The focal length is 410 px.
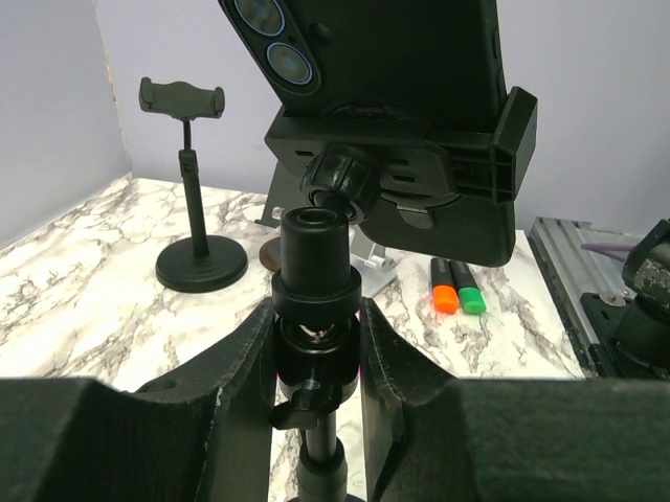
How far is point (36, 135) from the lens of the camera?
0.569 metres

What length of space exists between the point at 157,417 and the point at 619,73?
0.727 m

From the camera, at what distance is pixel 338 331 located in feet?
0.356

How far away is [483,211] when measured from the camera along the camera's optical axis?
0.148 metres

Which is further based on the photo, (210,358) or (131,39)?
(131,39)

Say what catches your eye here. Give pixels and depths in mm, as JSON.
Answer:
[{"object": "phone", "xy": [399, 51], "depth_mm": 103}]

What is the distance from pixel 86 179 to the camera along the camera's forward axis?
2.219 ft

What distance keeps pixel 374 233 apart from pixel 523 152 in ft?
0.249

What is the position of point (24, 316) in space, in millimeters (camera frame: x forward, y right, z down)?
(432, -334, 64)

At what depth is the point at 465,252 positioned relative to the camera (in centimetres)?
17.5

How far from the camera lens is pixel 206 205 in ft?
2.206

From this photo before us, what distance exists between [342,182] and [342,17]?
0.045 metres

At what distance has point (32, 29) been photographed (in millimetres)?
540

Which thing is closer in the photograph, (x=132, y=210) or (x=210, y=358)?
(x=210, y=358)

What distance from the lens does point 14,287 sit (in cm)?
47.0

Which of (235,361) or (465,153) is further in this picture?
(465,153)

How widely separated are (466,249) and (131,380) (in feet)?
1.102

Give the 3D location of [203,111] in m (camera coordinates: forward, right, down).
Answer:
(0.410, -0.135, -0.145)
